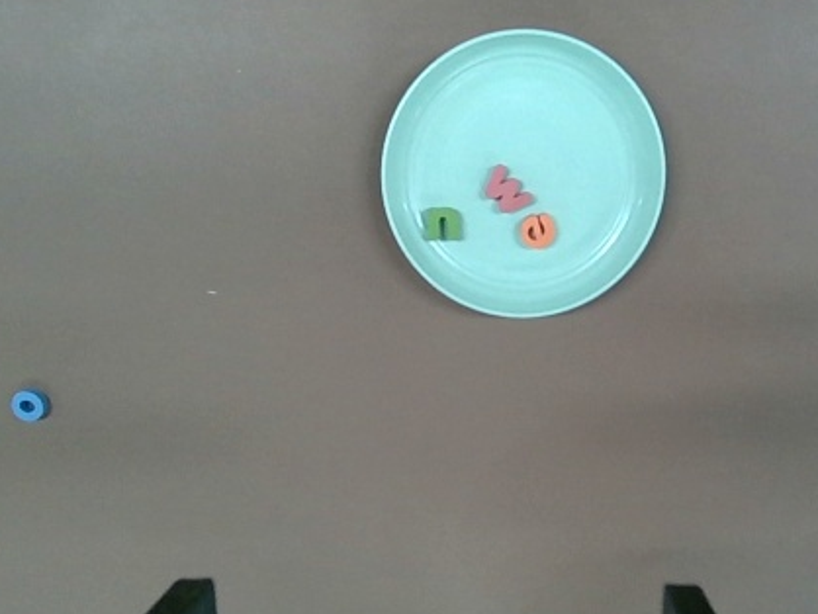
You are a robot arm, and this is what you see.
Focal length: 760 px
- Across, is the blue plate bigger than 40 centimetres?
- No
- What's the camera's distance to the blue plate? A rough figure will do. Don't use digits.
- Fifty-three centimetres
